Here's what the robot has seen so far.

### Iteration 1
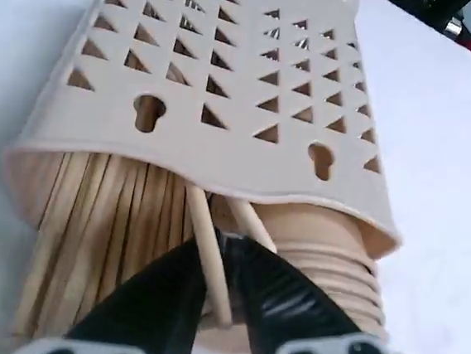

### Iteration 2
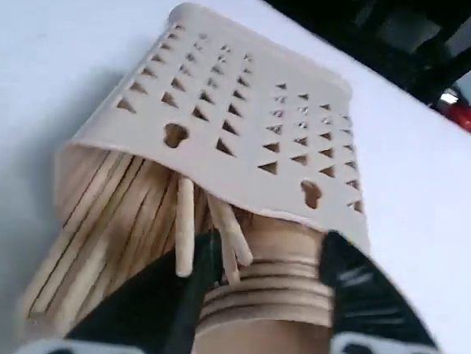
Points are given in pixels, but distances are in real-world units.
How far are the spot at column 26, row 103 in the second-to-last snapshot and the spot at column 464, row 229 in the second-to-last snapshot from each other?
Looks like 28.3cm.

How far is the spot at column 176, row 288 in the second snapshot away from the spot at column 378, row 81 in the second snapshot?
Roughly 40.3cm.

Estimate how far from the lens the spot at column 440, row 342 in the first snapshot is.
That's 21.0cm.

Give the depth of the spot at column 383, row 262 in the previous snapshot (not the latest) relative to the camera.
The spot at column 383, row 262 in the previous snapshot (not the latest) sits about 22.1cm away.

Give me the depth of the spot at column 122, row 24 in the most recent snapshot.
Maybe 33.6cm.

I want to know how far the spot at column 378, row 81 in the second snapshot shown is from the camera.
43.2cm.

